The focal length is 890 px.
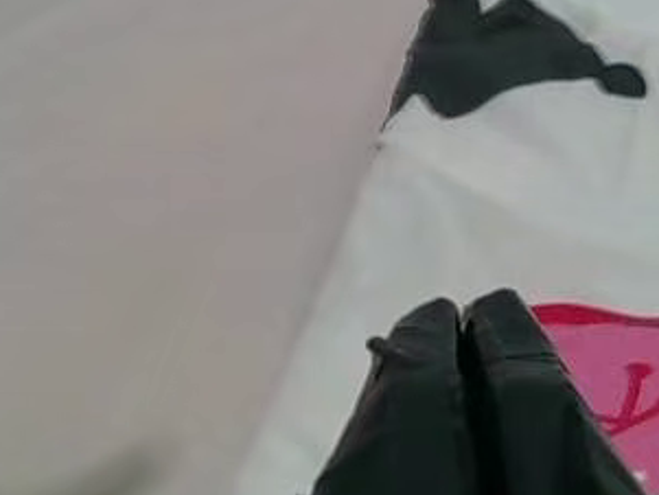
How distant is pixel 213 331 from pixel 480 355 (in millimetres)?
281

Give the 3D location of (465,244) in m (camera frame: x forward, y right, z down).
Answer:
(0.297, 0.045, -0.001)

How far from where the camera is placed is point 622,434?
228mm

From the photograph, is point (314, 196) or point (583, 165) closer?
point (583, 165)

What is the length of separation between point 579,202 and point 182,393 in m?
0.162

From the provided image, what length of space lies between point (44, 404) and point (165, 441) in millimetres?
66

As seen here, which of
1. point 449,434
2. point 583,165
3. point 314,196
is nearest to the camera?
point 449,434

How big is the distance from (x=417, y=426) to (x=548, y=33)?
312 mm

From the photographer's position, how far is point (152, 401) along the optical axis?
1.131 ft

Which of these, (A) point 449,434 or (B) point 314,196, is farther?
(B) point 314,196

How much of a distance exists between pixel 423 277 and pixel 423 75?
0.398ft

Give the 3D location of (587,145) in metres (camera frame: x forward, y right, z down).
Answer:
(0.314, 0.092, -0.036)

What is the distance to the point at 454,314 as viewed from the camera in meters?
0.101

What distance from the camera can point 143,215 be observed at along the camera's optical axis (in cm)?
43.7

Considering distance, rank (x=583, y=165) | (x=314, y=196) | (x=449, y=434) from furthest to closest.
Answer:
(x=314, y=196)
(x=583, y=165)
(x=449, y=434)

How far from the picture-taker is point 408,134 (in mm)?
355

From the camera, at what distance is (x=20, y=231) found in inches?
18.44

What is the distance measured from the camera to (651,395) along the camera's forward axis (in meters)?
0.234

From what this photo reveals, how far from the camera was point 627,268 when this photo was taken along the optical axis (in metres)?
0.271

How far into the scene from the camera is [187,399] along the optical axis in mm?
338

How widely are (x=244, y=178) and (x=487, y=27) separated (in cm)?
13.4

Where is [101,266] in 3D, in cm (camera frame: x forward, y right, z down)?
(41.8, -10.5, 0.9)
